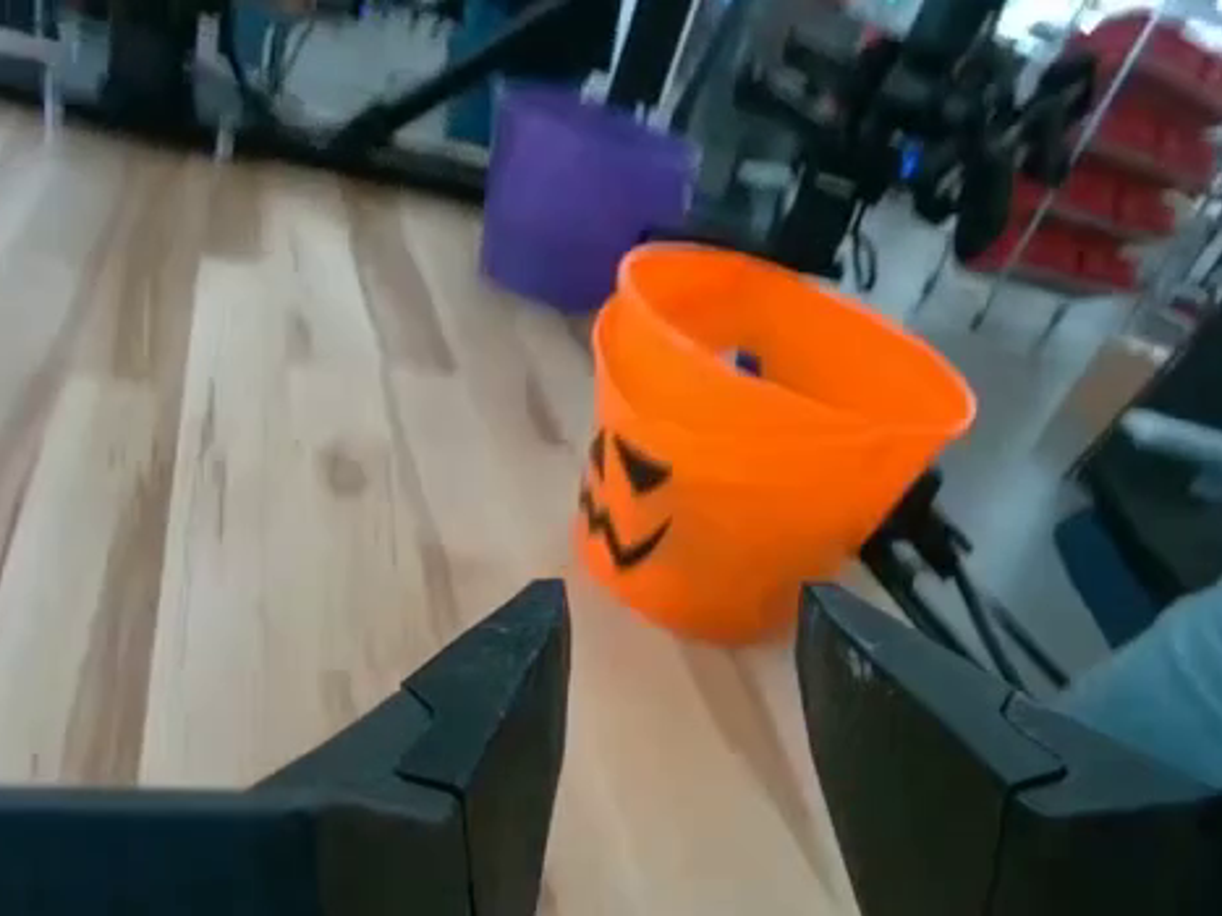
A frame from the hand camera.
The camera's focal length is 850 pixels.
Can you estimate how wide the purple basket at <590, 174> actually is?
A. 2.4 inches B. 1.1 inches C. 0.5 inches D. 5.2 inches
D
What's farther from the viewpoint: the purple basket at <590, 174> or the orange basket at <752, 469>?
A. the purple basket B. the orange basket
A
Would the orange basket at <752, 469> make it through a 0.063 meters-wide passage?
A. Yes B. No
B
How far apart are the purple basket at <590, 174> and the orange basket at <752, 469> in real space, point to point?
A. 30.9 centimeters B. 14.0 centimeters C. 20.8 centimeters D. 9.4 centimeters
A
